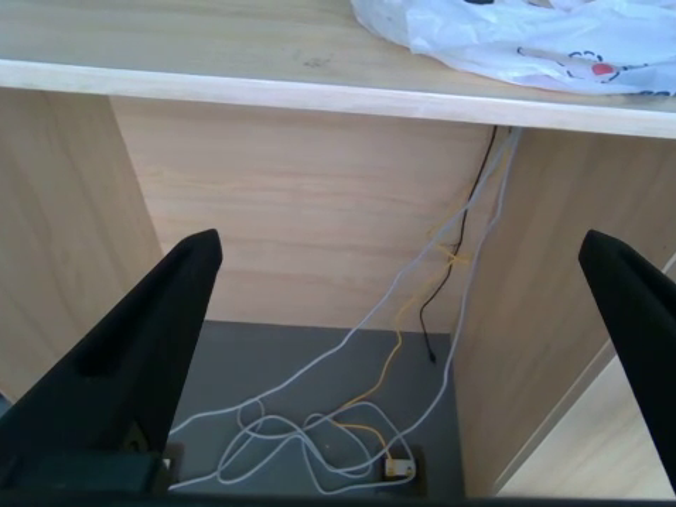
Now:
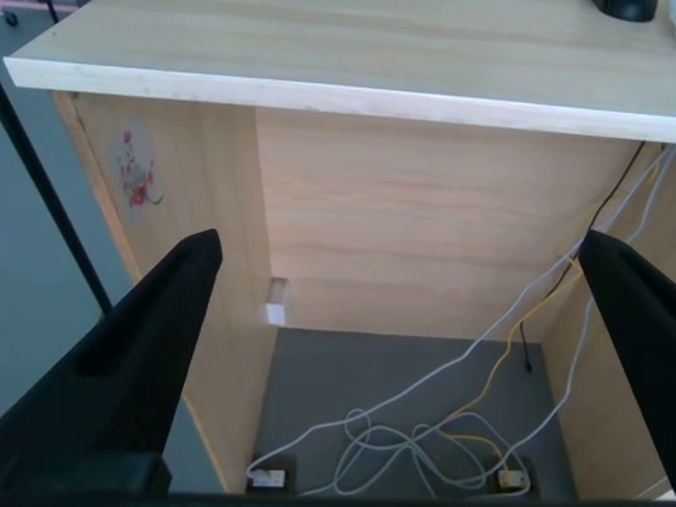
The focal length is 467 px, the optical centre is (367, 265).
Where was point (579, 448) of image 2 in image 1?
[467, 440]
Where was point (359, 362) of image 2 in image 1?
[262, 350]
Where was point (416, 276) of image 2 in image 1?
[306, 264]
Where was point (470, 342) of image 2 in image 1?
[377, 333]
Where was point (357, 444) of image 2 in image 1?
[246, 433]
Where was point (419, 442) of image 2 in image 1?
[308, 432]
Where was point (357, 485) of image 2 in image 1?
[240, 473]
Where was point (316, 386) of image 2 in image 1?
[215, 373]
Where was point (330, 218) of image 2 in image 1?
[202, 205]
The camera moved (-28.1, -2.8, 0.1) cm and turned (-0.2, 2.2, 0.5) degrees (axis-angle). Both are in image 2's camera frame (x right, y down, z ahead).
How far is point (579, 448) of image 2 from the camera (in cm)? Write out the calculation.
In image 1: (467, 440)
Lens distortion: small
Corrected for the turn = (467, 440) rotated by (0.2, -2.2, -0.5) degrees = (450, 436)
Disparity in x = 450 - 579 = -129 px
Pixels from centre = 450 - 367 = 83 px
Depth = (focal length * move right - pixels from centre * move ahead) / disparity = (467 * (-28.1) - 83 * 0.1) / (-129) = (-13122.7 - 8.3) / (-129) = -13131 / (-129) = 101.8 cm
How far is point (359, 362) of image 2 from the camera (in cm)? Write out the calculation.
In image 1: (262, 350)
Lens distortion: small
Corrected for the turn = (262, 350) rotated by (0.2, -2.2, -0.5) degrees = (244, 350)
Disparity in x = 244 - 359 = -115 px
Pixels from centre = 244 - 367 = -123 px
Depth = (focal length * move right - pixels from centre * move ahead) / disparity = (467 * (-28.1) - (-123) * 0.1) / (-115) = (-13122.7 - (-12.3)) / (-115) = -13110.4 / (-115) = 114.0 cm
